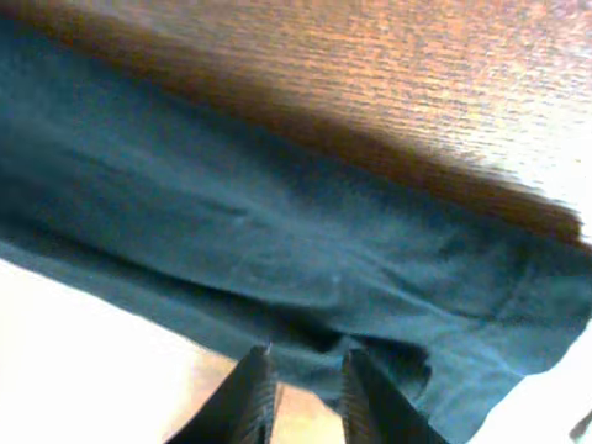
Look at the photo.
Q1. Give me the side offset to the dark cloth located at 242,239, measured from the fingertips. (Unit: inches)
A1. 1 inch left, approximately.

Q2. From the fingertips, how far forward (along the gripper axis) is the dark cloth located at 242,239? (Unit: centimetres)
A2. About 6 centimetres.

